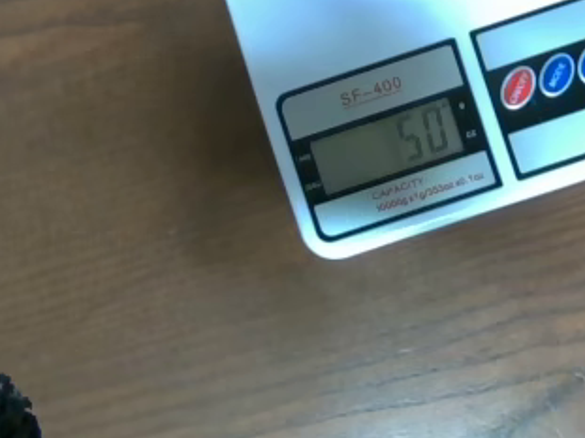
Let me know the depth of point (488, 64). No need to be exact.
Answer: 0.21m
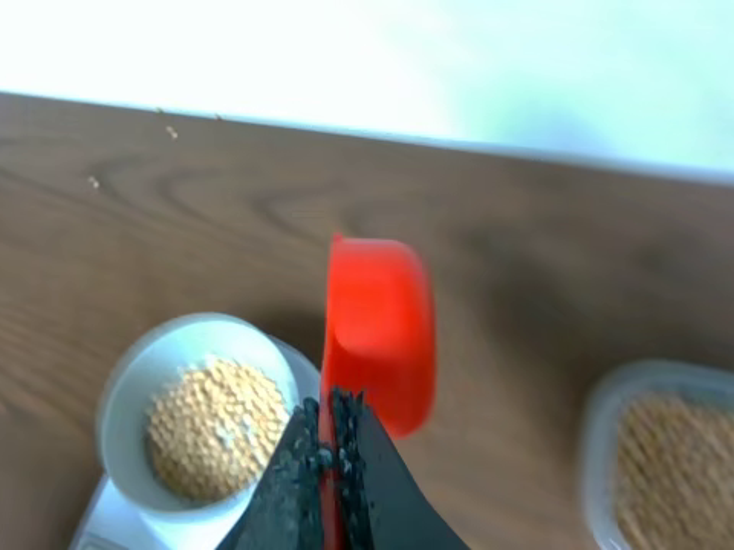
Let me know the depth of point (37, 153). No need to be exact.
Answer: 0.53m
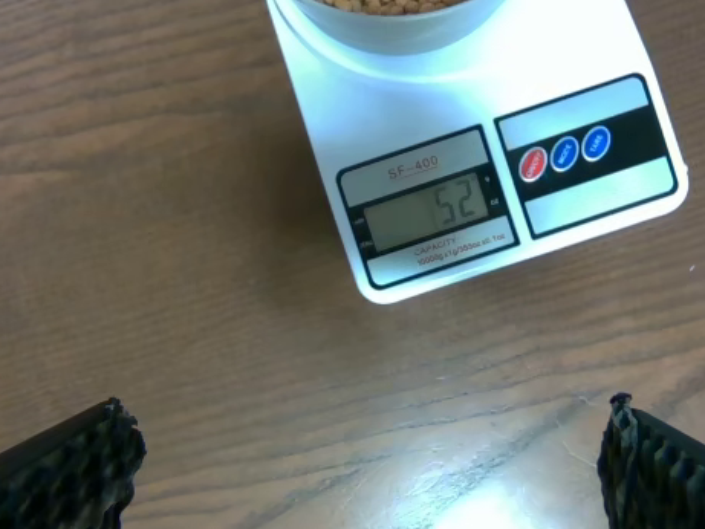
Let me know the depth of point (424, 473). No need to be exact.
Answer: 0.22m
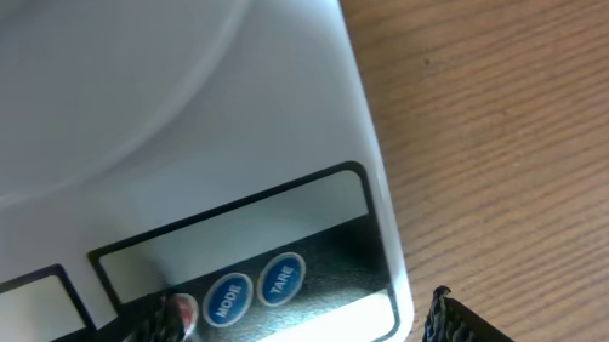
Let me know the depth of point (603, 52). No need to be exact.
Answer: 0.14m
